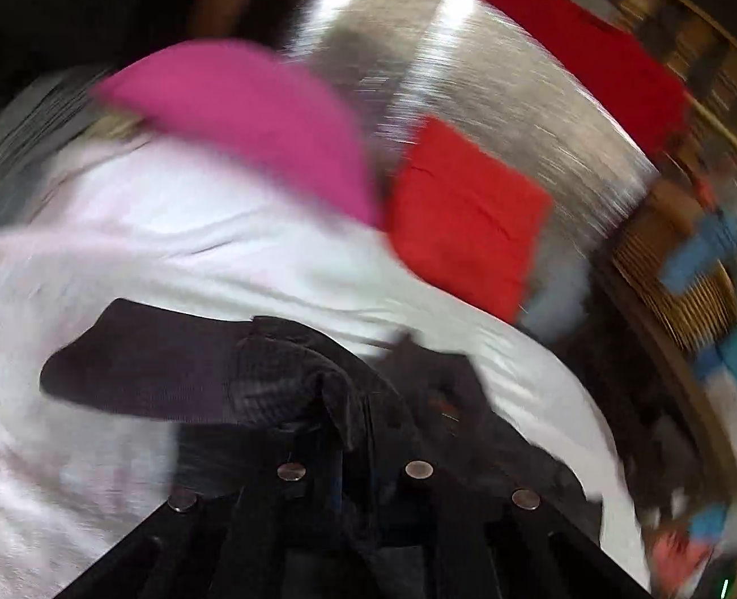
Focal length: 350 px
Which one is closer up, the white bedspread seen at (65, 293) or pixel (156, 58)?
The white bedspread seen at (65, 293)
Is it pixel (199, 113) or pixel (452, 157) that's farther from the camera?
Pixel (452, 157)
Give the depth of pixel (565, 389) relative to the camera. A rough figure will do.
~26 inches
